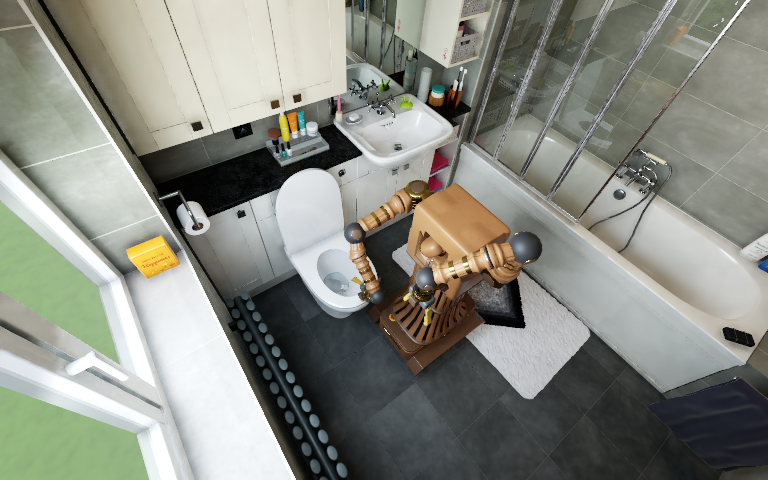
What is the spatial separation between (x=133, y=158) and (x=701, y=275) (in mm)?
2951

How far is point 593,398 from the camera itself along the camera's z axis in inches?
77.51

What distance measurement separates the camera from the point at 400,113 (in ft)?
6.588

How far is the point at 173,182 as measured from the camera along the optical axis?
5.240 feet

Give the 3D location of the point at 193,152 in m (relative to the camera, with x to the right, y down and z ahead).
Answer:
(-0.869, -0.399, 1.592)

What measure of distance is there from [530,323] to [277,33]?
2066 millimetres

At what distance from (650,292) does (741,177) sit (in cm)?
81.2

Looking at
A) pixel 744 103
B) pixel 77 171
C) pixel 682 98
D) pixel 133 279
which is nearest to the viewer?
pixel 77 171

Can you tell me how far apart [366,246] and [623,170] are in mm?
1766

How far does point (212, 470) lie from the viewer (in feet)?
2.904

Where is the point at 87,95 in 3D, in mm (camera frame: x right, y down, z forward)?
(-747, -364, 879)

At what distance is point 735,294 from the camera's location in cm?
190.4

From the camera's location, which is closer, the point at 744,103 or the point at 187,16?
the point at 187,16

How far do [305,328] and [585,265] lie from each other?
1705 mm

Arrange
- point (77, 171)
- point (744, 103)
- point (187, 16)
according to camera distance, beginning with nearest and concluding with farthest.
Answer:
point (77, 171) → point (187, 16) → point (744, 103)

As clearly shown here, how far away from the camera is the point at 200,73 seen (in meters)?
1.206

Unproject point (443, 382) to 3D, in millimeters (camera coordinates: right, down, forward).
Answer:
(335, 802, 1965)

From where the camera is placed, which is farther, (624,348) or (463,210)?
(624,348)

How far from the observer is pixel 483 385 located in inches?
77.57

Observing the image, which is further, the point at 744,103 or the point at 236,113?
the point at 744,103

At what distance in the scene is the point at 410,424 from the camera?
1822 mm

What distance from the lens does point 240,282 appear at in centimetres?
198.9

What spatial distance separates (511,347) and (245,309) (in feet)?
5.037
